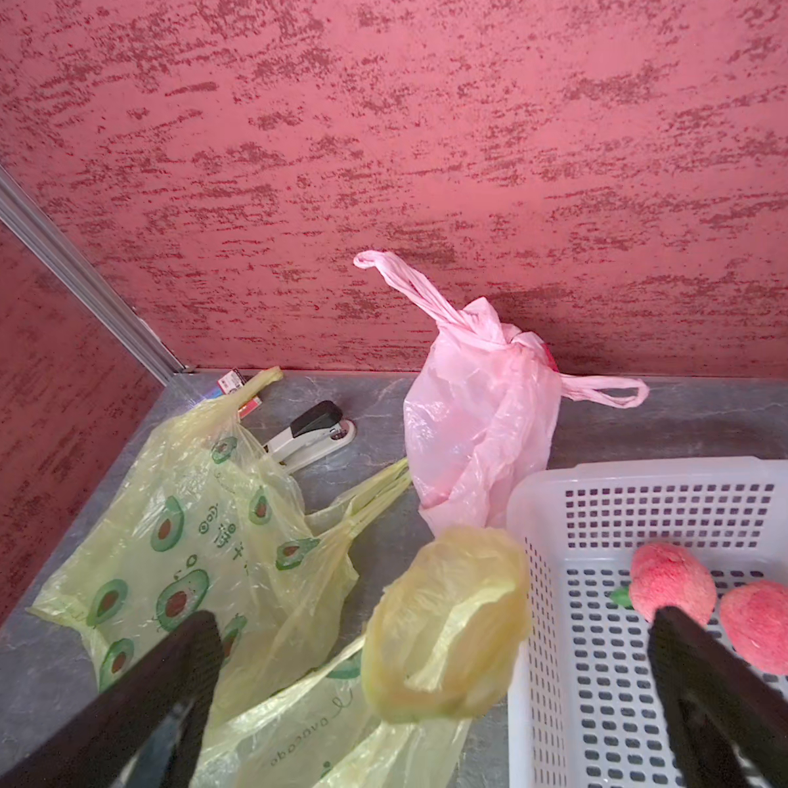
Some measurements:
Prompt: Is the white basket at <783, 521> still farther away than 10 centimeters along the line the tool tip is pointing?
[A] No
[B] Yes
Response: [B]

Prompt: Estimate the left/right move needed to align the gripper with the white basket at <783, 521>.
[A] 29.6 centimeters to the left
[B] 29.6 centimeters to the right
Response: [B]

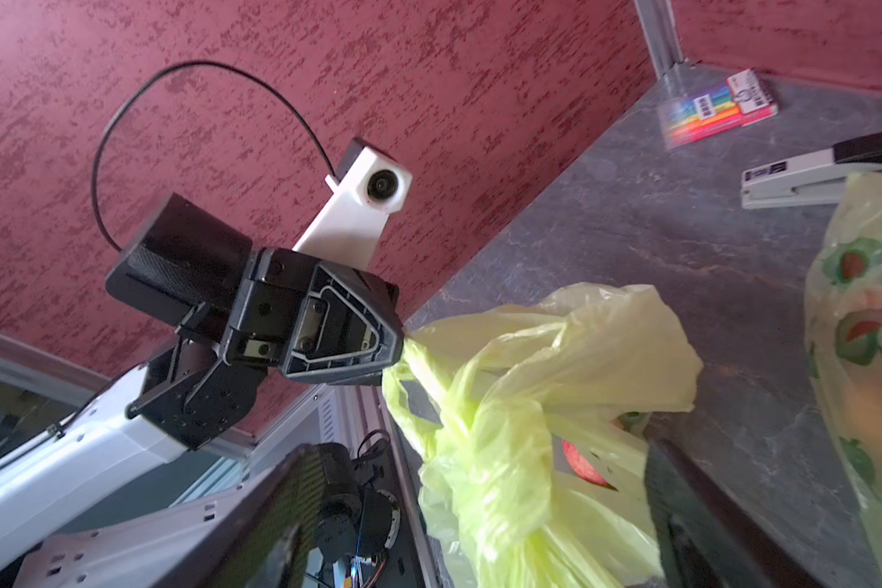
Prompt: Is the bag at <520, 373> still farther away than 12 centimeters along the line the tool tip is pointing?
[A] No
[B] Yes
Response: [A]

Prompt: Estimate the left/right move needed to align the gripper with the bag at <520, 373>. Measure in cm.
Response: 1.7 centimeters to the right

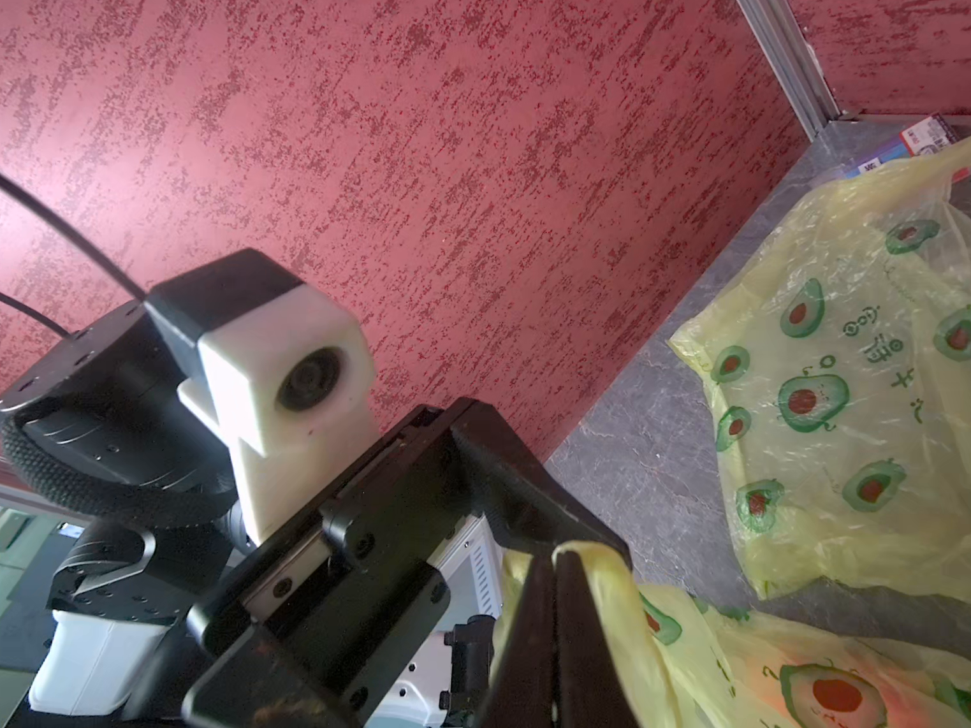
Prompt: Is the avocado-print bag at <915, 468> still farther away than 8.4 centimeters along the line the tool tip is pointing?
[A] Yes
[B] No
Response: [A]

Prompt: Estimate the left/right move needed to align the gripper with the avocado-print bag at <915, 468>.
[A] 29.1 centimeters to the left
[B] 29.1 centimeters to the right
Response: [B]

